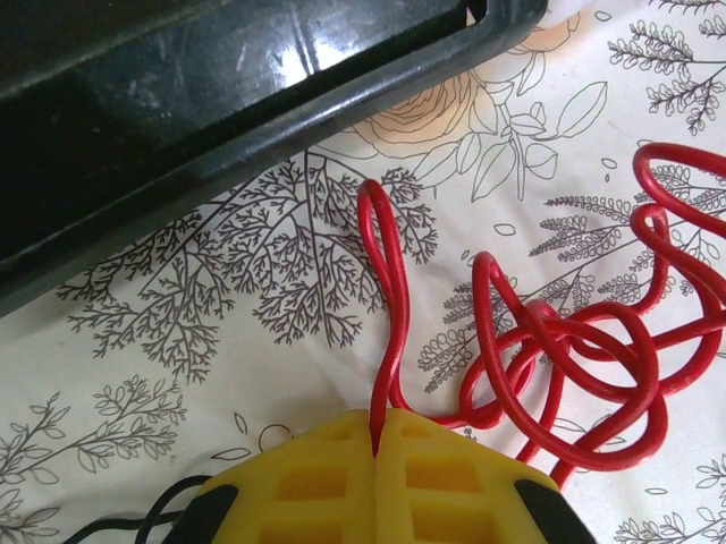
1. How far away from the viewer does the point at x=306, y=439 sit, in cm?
Around 7.8 cm.
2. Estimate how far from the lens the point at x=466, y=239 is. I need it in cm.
Around 10.6 cm.
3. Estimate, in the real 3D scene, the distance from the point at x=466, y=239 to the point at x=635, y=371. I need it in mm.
Around 44 mm.
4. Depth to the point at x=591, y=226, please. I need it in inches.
Around 4.4 in.
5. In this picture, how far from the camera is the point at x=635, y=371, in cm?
Around 8.5 cm.
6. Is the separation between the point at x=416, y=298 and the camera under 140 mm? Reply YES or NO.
YES.
